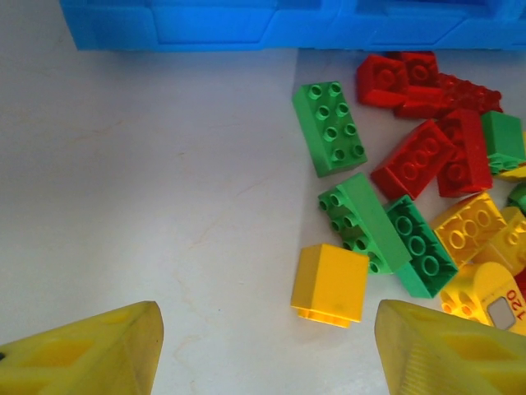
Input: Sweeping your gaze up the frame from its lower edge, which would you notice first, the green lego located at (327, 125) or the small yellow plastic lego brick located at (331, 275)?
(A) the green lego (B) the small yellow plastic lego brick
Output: B
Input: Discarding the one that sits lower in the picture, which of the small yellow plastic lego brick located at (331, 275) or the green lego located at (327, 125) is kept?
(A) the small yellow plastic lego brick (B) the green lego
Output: B
